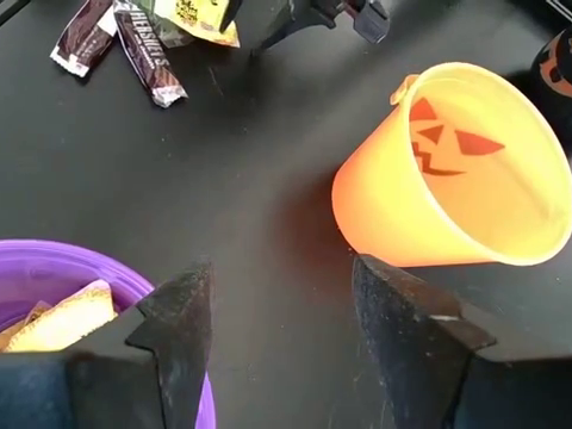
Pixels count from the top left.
Q1. Q: lateral offset of the orange cup at (454,190) from the end effector's fingertips. Measure in meters.
A1. right: 0.180 m

